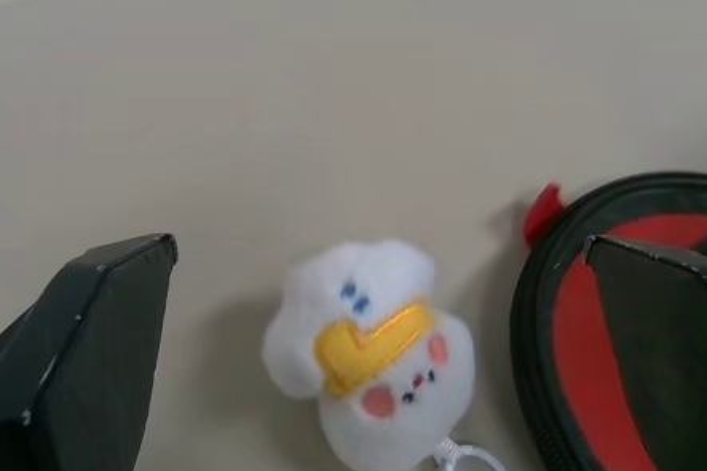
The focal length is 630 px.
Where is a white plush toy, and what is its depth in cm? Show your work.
Position in the image: (358, 342)
Endpoints: (318, 255), (424, 457)
Size in the image = sqrt((424 - 318)^2 + (457 - 255)^2) = 228 px
Actual size ≈ 6.4 cm
Distance = focal length * actual size / size in the image = 630 * 6.4 / 228 = 17.7 cm
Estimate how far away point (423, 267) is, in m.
0.195
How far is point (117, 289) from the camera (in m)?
0.077
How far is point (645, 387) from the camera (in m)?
0.085
